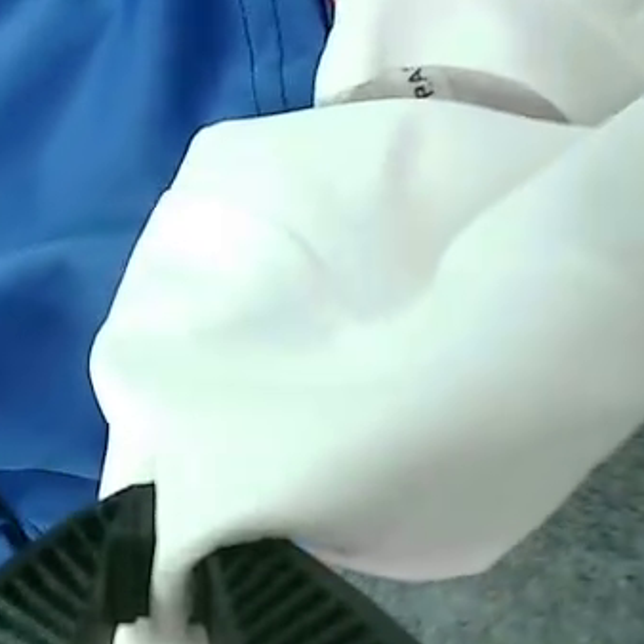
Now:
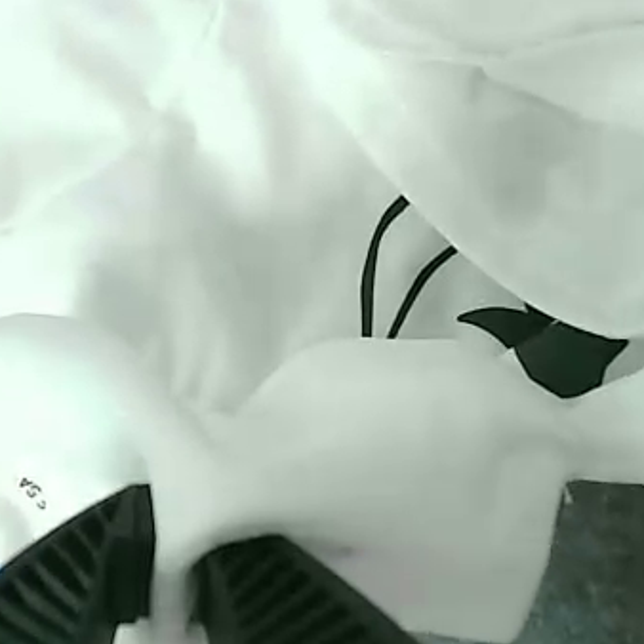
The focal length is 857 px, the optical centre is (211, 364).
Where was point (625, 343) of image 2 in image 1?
out of view
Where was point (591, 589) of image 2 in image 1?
out of view
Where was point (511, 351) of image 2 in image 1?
out of view
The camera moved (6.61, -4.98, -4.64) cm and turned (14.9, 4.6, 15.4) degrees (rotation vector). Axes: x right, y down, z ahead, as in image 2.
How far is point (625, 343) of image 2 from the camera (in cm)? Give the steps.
Same point in image 1: out of view, so can't triangulate
Depth by eye ≈ 20.4 cm
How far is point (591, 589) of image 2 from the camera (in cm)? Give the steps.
Same point in image 1: out of view, so can't triangulate
Depth by eye ≈ 22.4 cm
